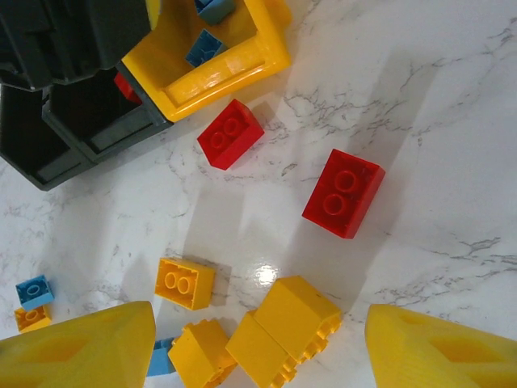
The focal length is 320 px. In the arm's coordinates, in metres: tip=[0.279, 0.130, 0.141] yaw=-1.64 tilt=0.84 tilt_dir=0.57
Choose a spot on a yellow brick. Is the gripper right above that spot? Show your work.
Yellow brick: at (183, 282)
Going straight down, the gripper lands at: (375, 289)
Gap right in the image ≈ -0.148 m
Gap up in the image ≈ 0.001 m
Image right, in the arm's axes = (cos(yaw), sin(yaw)) = (cos(-1.64), sin(-1.64)) = (-0.069, -0.998)
Image up, in the arm's axes = (-sin(yaw), cos(yaw)) = (0.998, -0.069)
Move = gap right × image right + gap up × image up = -0.148 × (-0.069, -0.998) + 0.001 × (0.998, -0.069) = (0.011, 0.148) m
New position = tip + move = (0.279, 0.130) + (0.011, 0.148) = (0.290, 0.278) m
Length of the move = √(0.011² + 0.148²) = 0.148 m
Lined up (within 0.02 m)? 0.148 ≥ 0.02, so no
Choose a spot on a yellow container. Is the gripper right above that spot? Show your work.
Yellow container: at (180, 88)
Going straight down, the gripper lands at: (375, 289)
Gap right in the image ≈ -0.130 m
Gap up in the image ≈ 0.155 m
Image right, in the arm's axes = (cos(yaw), sin(yaw)) = (cos(-1.64), sin(-1.64)) = (-0.069, -0.998)
Image up, in the arm's axes = (-sin(yaw), cos(yaw)) = (0.998, -0.069)
Move = gap right × image right + gap up × image up = -0.130 × (-0.069, -0.998) + 0.155 × (0.998, -0.069) = (0.164, 0.119) m
New position = tip + move = (0.279, 0.130) + (0.164, 0.119) = (0.443, 0.249) m
Length of the move = √(0.164² + 0.119²) = 0.203 m
Lined up (within 0.02 m)? 0.203 ≥ 0.02, so no
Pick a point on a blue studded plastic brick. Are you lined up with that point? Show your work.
Blue studded plastic brick: at (35, 293)
Going straight down, the gripper lands at: (375, 289)
Gap right in the image ≈ -0.417 m
Gap up in the image ≈ -0.023 m
Image right, in the arm's axes = (cos(yaw), sin(yaw)) = (cos(-1.64), sin(-1.64)) = (-0.069, -0.998)
Image up, in the arm's axes = (-sin(yaw), cos(yaw)) = (0.998, -0.069)
Move = gap right × image right + gap up × image up = -0.417 × (-0.069, -0.998) + (-0.023) × (0.998, -0.069) = (0.006, 0.418) m
New position = tip + move = (0.279, 0.130) + (0.006, 0.418) = (0.285, 0.548) m
Length of the move = √(0.006² + 0.418²) = 0.418 m
Lined up (within 0.02 m)? 0.418 ≥ 0.02, so no
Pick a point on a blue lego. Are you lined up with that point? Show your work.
Blue lego: at (160, 365)
Going straight down, the gripper lands at: (375, 289)
Gap right in the image ≈ -0.159 m
Gap up in the image ≈ -0.063 m
Image right, in the arm's axes = (cos(yaw), sin(yaw)) = (cos(-1.64), sin(-1.64)) = (-0.069, -0.998)
Image up, in the arm's axes = (-sin(yaw), cos(yaw)) = (0.998, -0.069)
Move = gap right × image right + gap up × image up = -0.159 × (-0.069, -0.998) + (-0.063) × (0.998, -0.069) = (-0.052, 0.163) m
New position = tip + move = (0.279, 0.130) + (-0.052, 0.163) = (0.227, 0.293) m
Length of the move = √((-0.052)² + 0.163²) = 0.171 m
Lined up (within 0.02 m)? 0.171 ≥ 0.02, so no
